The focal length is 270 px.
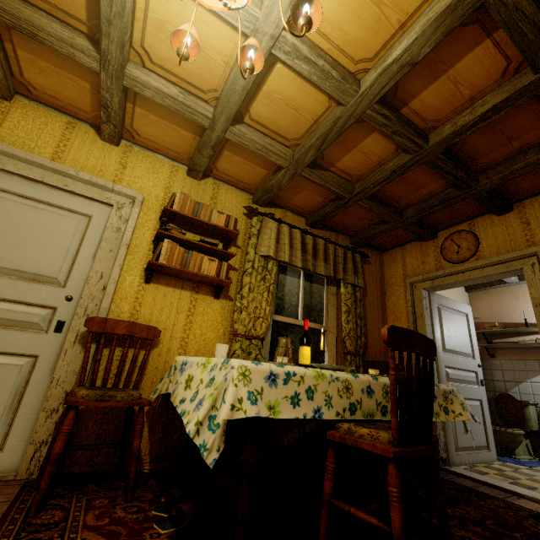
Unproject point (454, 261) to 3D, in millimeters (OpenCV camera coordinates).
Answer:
(2385, -104, 3492)

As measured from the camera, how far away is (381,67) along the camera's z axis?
1830 mm

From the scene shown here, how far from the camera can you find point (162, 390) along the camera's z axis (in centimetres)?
185

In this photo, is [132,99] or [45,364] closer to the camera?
[45,364]

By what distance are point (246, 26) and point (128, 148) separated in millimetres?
1734

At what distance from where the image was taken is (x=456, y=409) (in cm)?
203

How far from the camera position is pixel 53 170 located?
235cm

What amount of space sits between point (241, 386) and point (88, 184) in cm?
239

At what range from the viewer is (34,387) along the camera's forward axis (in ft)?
6.54

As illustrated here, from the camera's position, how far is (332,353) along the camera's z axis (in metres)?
3.41

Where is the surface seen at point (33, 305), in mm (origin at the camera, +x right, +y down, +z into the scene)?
(-1863, 276, 2125)

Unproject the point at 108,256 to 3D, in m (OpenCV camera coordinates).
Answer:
(-1.45, -0.12, 2.42)

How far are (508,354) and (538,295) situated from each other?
2.98 metres

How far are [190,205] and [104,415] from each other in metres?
1.95

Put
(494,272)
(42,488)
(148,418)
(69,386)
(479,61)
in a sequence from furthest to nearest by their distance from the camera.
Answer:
(494,272) → (148,418) → (69,386) → (479,61) → (42,488)

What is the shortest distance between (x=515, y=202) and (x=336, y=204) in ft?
6.58

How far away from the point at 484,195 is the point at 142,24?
3439mm

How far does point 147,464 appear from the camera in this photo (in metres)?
2.17

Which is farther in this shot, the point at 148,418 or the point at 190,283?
the point at 190,283

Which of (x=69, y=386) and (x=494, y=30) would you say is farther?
(x=69, y=386)

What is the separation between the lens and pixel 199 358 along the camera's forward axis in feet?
5.27

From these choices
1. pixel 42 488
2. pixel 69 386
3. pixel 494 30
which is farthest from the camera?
pixel 69 386

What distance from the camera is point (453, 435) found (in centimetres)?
326
